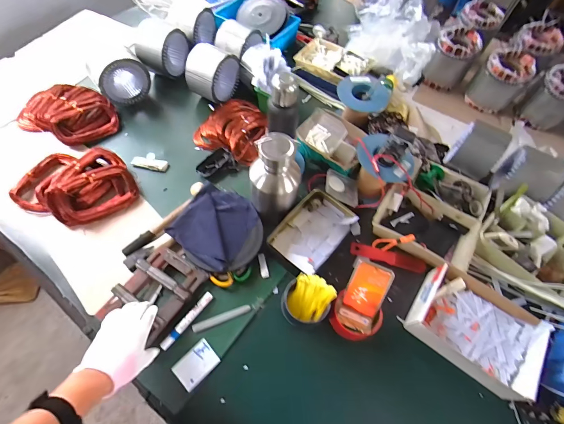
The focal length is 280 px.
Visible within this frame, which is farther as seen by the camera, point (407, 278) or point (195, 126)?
point (195, 126)

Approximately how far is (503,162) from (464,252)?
0.347 m

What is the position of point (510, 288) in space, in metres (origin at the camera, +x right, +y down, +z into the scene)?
(0.613, 0.205, 0.763)

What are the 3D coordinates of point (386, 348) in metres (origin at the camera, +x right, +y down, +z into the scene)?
(0.246, 0.321, 0.667)

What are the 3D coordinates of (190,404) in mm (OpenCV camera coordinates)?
(-182, 381, 563)

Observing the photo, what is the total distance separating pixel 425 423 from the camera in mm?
613

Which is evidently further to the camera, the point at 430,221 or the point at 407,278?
the point at 430,221

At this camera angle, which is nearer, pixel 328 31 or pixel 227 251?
pixel 227 251

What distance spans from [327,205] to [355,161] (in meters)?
0.153

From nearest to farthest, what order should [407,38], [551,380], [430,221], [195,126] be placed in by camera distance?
[551,380]
[430,221]
[195,126]
[407,38]

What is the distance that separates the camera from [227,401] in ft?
1.882

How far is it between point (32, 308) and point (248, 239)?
1262 mm

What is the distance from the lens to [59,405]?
14.59 inches

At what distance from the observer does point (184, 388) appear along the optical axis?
574mm

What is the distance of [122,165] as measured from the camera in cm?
80.1

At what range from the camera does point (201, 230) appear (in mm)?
680

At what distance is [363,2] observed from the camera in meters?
1.210

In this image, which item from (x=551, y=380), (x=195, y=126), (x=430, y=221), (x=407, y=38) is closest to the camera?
(x=551, y=380)

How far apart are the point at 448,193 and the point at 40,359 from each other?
1727mm

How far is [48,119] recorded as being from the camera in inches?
33.15

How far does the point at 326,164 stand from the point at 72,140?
0.761 m

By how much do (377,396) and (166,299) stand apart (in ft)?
1.723

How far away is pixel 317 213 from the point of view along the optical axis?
2.567ft
